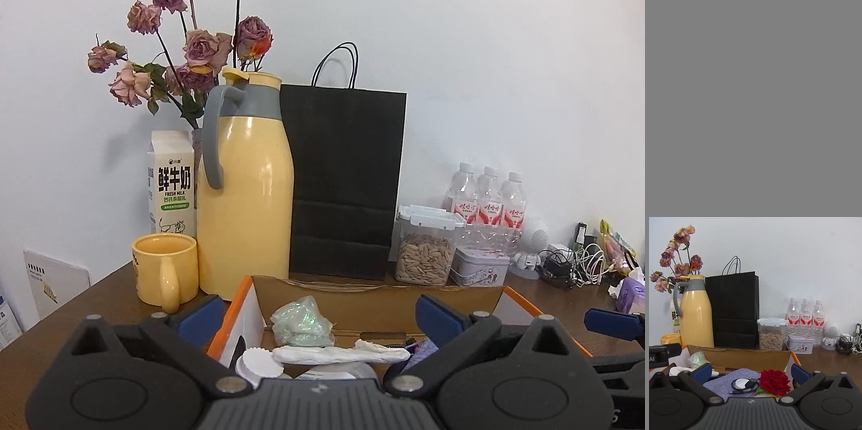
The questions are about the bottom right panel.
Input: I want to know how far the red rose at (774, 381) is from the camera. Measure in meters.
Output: 0.173
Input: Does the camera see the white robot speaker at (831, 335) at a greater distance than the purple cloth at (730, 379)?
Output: Yes.
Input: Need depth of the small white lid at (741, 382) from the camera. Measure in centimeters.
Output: 19.1
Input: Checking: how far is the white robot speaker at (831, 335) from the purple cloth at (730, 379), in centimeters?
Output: 50.9
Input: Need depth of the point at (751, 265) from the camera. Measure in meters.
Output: 0.577
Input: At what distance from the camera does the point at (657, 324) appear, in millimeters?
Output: 762
